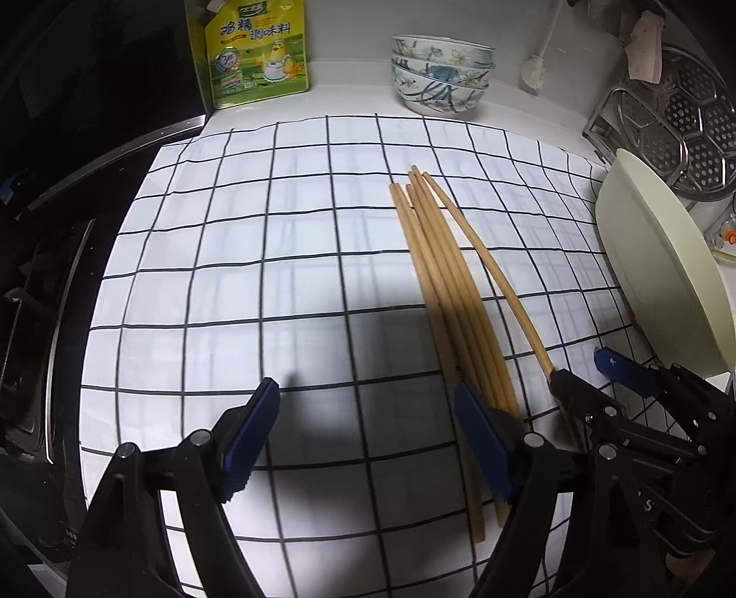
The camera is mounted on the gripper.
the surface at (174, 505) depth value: 0.09 meters
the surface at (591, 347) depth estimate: 0.16 meters
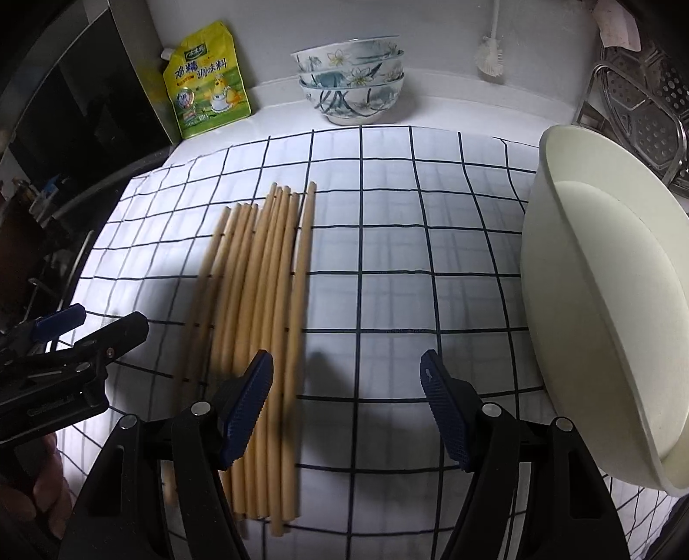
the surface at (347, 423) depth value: 0.12 meters
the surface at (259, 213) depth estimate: 0.21 meters
